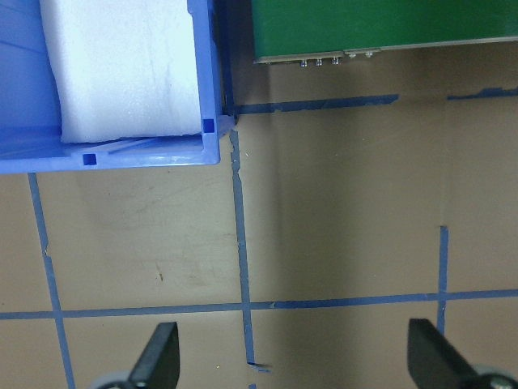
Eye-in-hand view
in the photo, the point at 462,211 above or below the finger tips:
above
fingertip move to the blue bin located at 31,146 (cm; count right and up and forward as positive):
-23, 8, 20
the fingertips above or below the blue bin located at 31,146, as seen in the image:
below
